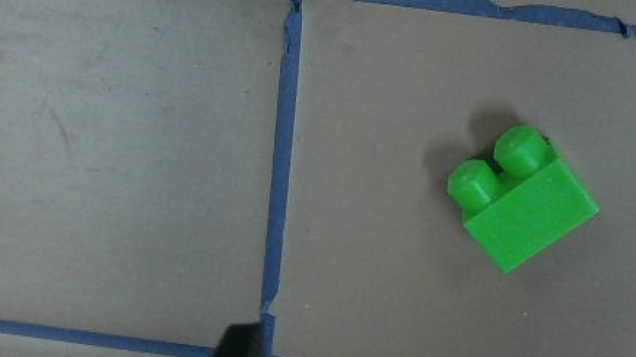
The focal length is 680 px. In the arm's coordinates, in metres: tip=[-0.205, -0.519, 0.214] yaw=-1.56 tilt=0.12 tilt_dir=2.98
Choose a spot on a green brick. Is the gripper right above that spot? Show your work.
Green brick: at (521, 201)
Going straight down, the gripper lands at: (449, 112)
Error right in the picture ≈ 0.037 m
Error up in the picture ≈ -0.040 m
Picture right, in the arm's axes = (cos(yaw), sin(yaw)) = (cos(-1.56), sin(-1.56)) = (0.011, -1.000)
Picture up, in the arm's axes = (-sin(yaw), cos(yaw)) = (1.000, 0.011)
Move = error right × picture right + error up × picture up = 0.037 × (0.011, -1.000) + (-0.040) × (1.000, 0.011) = (-0.040, -0.037) m
Target = tip + move = (-0.205, -0.519) + (-0.040, -0.037) = (-0.245, -0.556) m
Length of the move = √((-0.040)² + (-0.037)²) = 0.054 m
Lined up (within 0.02 m)? 0.054 ≥ 0.02, so no
